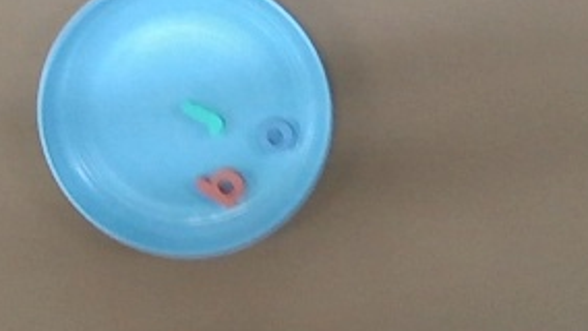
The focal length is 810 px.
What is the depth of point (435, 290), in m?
0.585
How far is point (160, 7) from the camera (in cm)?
54.4
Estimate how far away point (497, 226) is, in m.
0.575
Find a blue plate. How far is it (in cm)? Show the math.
Position in the image: (183, 94)
Endpoints: (38, 114), (330, 114)
Size in the image = 330 - 38 = 292 px
Actual size ≈ 19.6 cm
Distance from the camera = focal length × actual size / size in the image = 810 × 19.6 / 292 = 54.4 cm
